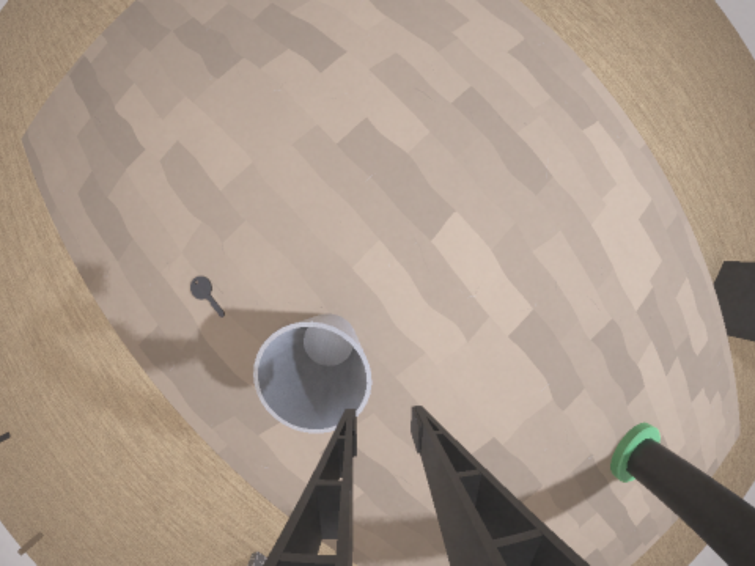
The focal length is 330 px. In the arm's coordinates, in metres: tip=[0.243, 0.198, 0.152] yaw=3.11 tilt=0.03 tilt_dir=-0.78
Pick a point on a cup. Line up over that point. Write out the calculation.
Cup: pixel (312, 373)
Going straight down, the gripper lands at: (372, 331)
Offset right in the picture ≈ -0.054 m
Offset up in the picture ≈ -0.031 m
Picture right, in the arm's axes = (cos(yaw), sin(yaw)) = (cos(3.11), sin(3.11)) = (-1.000, 0.032)
Picture up, in the arm's axes = (-sin(yaw), cos(yaw)) = (-0.032, -1.000)
Move = offset right * picture right + offset up * picture up = -0.054 * (-1.000, 0.032) + (-0.031) * (-0.032, -1.000) = (0.055, 0.029) m
Goal = tip + move = (0.243, 0.198) + (0.055, 0.029) = (0.298, 0.227) m
Distance to move = sqrt(0.055^2 + 0.029^2) = 0.062 m
Lined up before the move (within 0.02 m)? 0.062 >= 0.02, so no
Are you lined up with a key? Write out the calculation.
Key: pixel (205, 293)
Going straight down, the gripper lands at: (372, 331)
Offset right in the picture ≈ -0.165 m
Offset up in the picture ≈ 0.041 m
Picture right, in the arm's axes = (cos(yaw), sin(yaw)) = (cos(3.11), sin(3.11)) = (-1.000, 0.032)
Picture up, in the arm's axes = (-sin(yaw), cos(yaw)) = (-0.032, -1.000)
Move = offset right * picture right + offset up * picture up = -0.165 * (-1.000, 0.032) + 0.041 * (-0.032, -1.000) = (0.164, -0.046) m
Goal = tip + move = (0.243, 0.198) + (0.164, -0.046) = (0.407, 0.152) m
Distance to move = sqrt(0.164^2 + (-0.046)^2) = 0.170 m
Lined up (within 0.02 m)? 0.170 >= 0.02, so no
